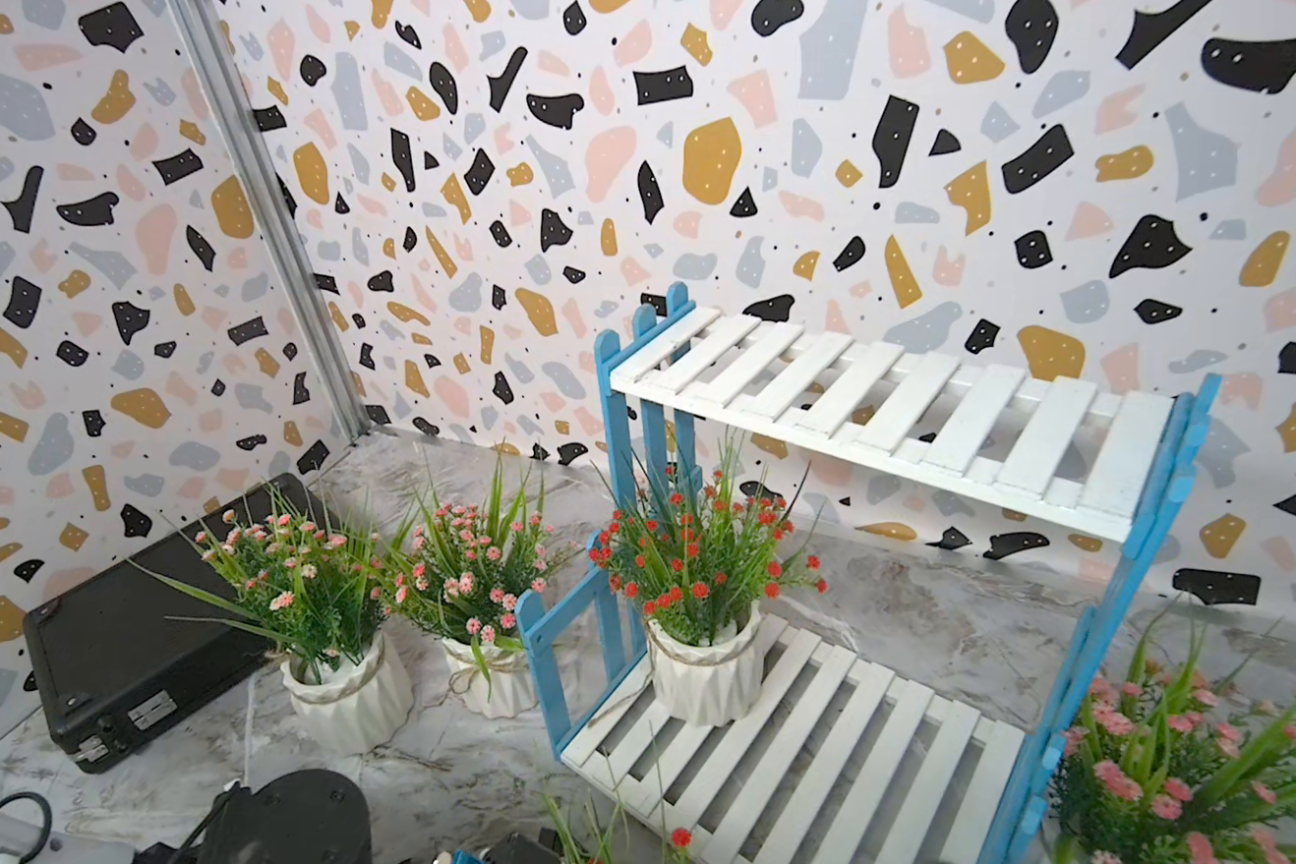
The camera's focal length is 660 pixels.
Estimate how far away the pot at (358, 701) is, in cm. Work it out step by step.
Physical span ≈ 7.7 cm
Opposite edges: (342, 663), (366, 750)
Span in pixels = √((366 − 342)² + (750 − 663)²) = 90 px
Distance = focal length × physical span ÷ span in pixels = 660 × 7.7 ÷ 90 = 56.5 cm
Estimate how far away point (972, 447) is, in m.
0.307
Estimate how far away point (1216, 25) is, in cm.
39.7
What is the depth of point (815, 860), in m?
0.431
